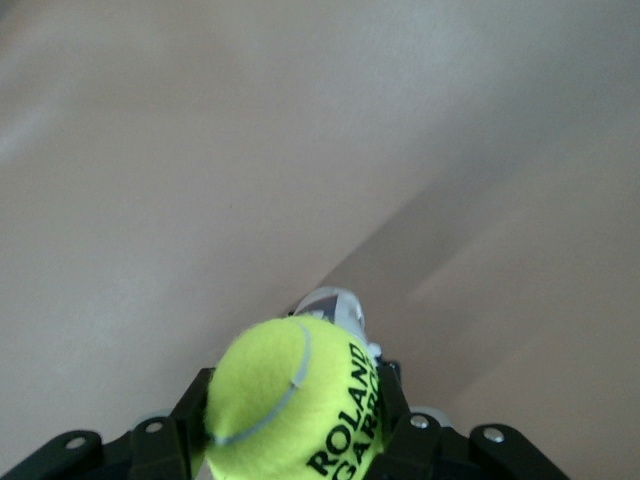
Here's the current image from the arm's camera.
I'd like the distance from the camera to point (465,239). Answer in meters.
Point (465,239) appears at a camera distance of 0.422 m.
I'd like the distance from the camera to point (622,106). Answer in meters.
Point (622,106) appears at a camera distance of 0.402 m.
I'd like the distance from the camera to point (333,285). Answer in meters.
Point (333,285) appears at a camera distance of 0.427 m.
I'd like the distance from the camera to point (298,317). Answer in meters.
Point (298,317) appears at a camera distance of 0.145 m.
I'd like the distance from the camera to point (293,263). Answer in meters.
Point (293,263) appears at a camera distance of 0.423 m.
